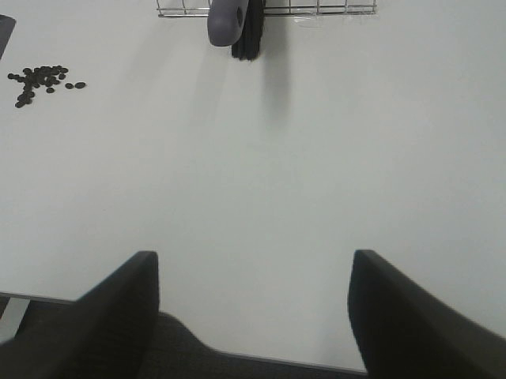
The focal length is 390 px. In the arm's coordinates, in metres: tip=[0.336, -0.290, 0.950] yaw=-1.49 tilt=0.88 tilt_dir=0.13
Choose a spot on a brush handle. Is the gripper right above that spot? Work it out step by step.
Brush handle: pixel (227, 13)
Spot straight below the gripper: (263, 354)
Gap right in the image ≈ -0.024 m
Gap up in the image ≈ 0.253 m
Image right, in the arm's axes = (cos(yaw), sin(yaw)) = (cos(-1.49), sin(-1.49)) = (0.081, -0.997)
Image up, in the arm's axes = (-sin(yaw), cos(yaw)) = (0.997, 0.081)
Move = gap right × image right + gap up × image up = -0.024 × (0.081, -0.997) + 0.253 × (0.997, 0.081) = (0.250, 0.044) m
New position = tip + move = (0.336, -0.290) + (0.250, 0.044) = (0.586, -0.246) m
Distance to move = √(0.250² + 0.044²) = 0.254 m
Lined up (within 0.02 m)? 0.254 ≥ 0.02, so no
